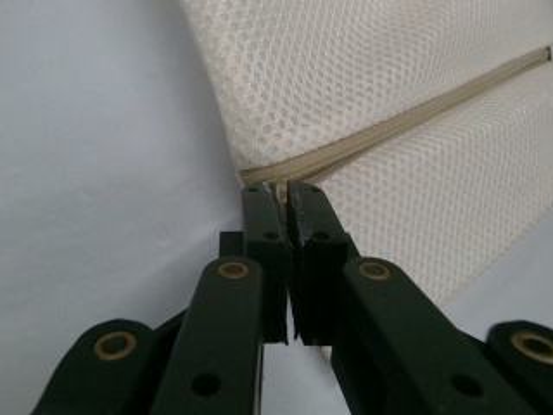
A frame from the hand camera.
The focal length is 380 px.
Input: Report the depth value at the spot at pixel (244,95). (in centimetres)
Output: 11.6
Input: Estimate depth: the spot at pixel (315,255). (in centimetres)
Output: 7.9
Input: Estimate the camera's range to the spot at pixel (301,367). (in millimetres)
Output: 148
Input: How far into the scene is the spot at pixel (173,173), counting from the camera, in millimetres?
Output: 133
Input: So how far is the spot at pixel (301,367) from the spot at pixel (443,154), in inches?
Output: 4.3
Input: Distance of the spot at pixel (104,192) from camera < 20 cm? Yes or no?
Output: Yes
